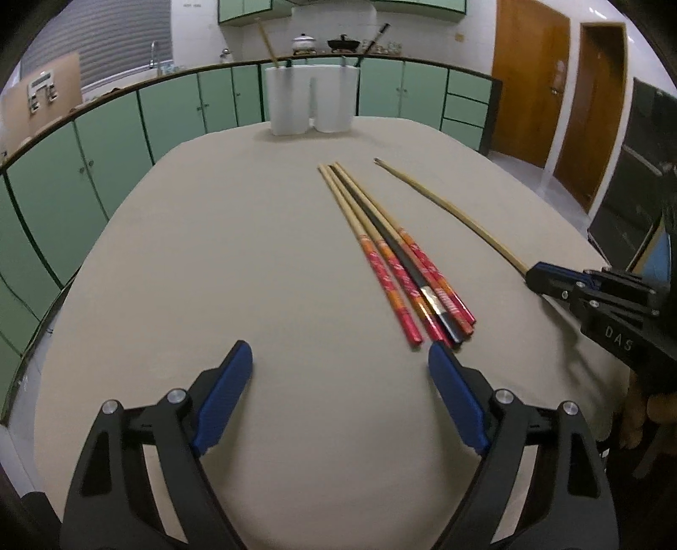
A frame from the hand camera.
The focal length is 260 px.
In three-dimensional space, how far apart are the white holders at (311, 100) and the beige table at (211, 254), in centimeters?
33.1
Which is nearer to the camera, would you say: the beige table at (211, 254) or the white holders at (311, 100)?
beige table
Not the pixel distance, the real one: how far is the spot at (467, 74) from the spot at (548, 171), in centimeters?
159.8
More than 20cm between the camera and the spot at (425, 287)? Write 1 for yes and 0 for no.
0
